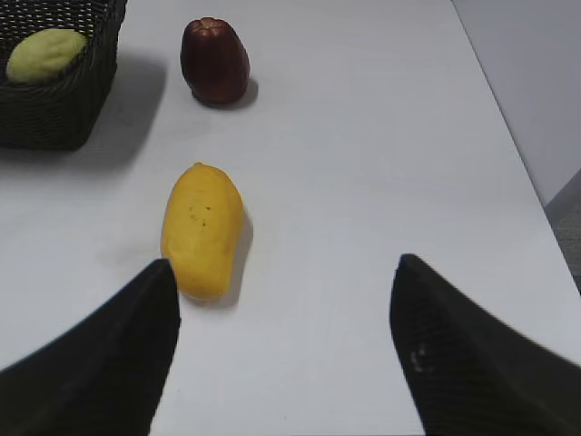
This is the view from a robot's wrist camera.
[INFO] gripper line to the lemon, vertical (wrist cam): up by 2.1 centimeters
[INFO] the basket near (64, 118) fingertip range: 36.9 centimeters
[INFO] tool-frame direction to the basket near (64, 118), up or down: down
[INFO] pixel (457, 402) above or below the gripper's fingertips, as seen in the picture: below
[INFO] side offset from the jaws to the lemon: left by 23.6 centimeters
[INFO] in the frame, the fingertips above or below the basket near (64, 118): below
